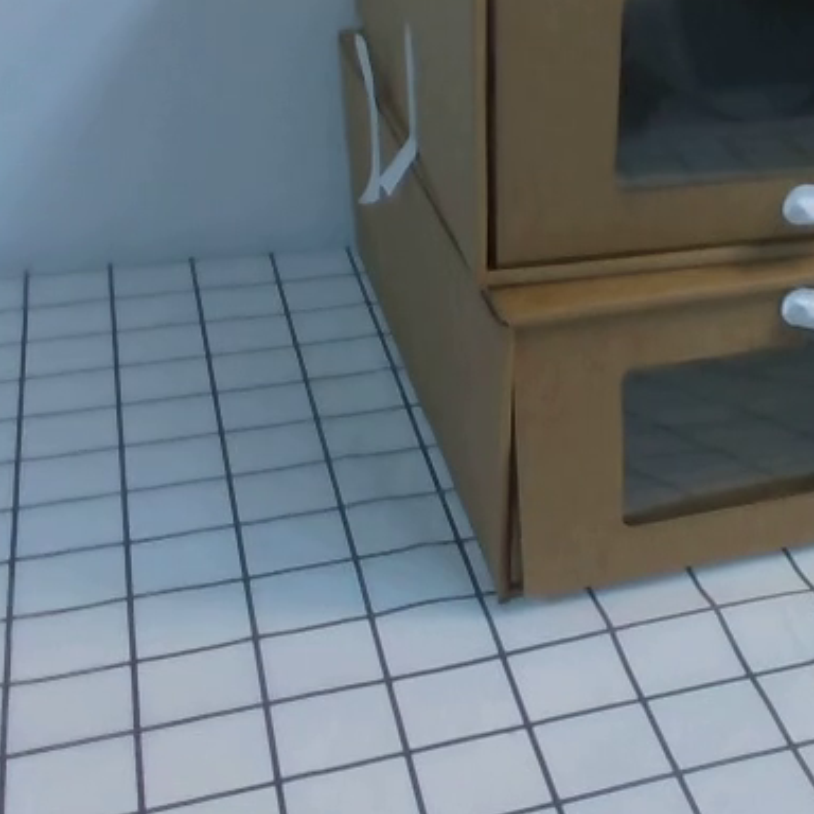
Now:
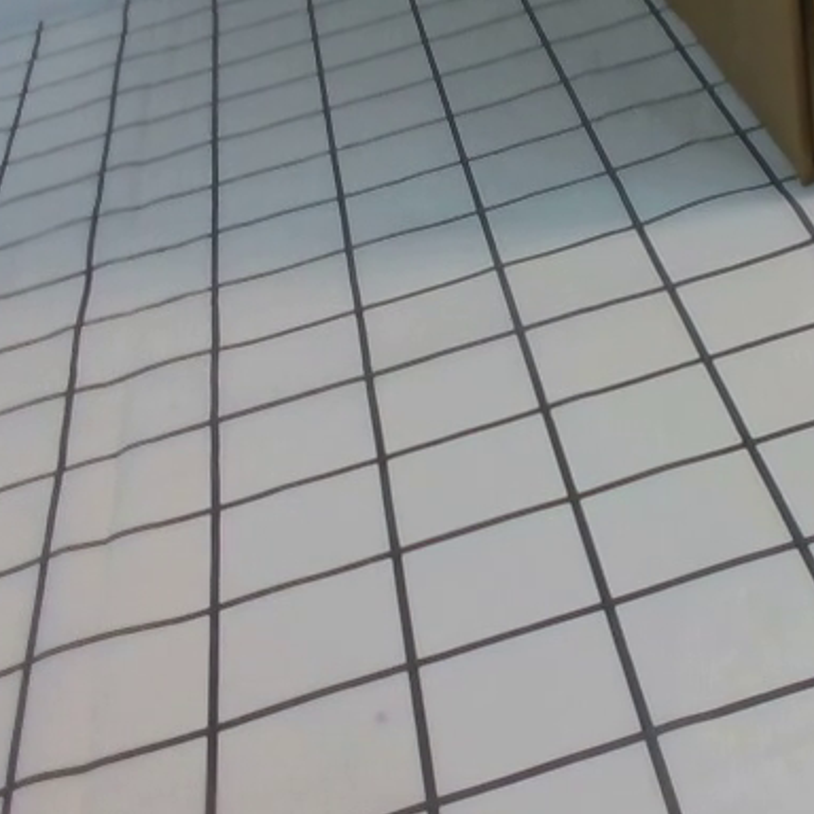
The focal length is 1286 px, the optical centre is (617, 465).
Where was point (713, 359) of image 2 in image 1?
[412, 753]
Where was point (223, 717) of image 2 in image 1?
out of view
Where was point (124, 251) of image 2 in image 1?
out of view
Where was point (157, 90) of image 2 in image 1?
out of view
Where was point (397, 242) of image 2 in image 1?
[172, 598]
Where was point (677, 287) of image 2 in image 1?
[393, 681]
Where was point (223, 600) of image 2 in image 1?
out of view
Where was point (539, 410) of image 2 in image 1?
[274, 783]
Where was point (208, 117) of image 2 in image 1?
[13, 433]
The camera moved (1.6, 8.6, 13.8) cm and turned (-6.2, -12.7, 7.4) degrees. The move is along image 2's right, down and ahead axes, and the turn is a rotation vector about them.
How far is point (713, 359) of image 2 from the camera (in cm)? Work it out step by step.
Same point in image 1: (412, 753)
Lens distortion: small
Corrected for the turn = (412, 753) rotated by (6.2, 12.7, -7.4) degrees = (728, 613)
Disparity in y = 613 − 359 = 254 px
Pixels from centre = 613 − 465 = 148 px
Depth = (focal length × move down − pixels from centre × move ahead) / disparity = (1286 × 8.6 − 148 × 13.8) / 254 = (11059.6 − 2042.4) / 254 = 9017.2 / 254 = 35.5 cm
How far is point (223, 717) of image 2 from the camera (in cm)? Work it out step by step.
Same point in image 1: out of view, so can't triangulate
Depth ≈ 29.1 cm
